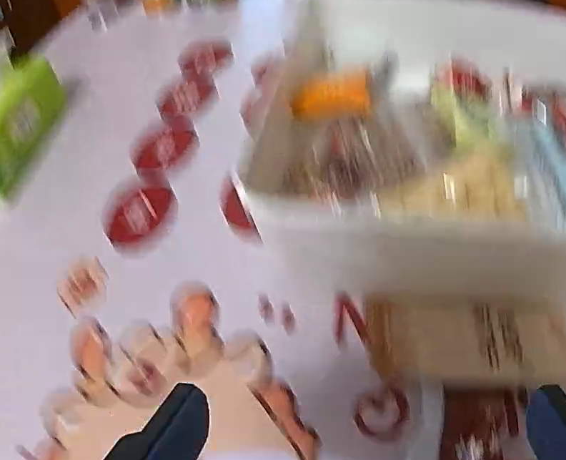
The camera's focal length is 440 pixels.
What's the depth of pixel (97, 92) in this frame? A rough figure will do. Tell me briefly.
42 cm.
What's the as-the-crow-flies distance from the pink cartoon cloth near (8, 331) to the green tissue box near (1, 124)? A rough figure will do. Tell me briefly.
Looks like 18 cm.
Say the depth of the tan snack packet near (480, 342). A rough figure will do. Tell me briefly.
21 cm or so.
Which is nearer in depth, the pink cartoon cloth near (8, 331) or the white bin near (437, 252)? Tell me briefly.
The white bin is in front.
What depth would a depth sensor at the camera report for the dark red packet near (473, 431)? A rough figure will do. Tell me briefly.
Looks like 19 cm.
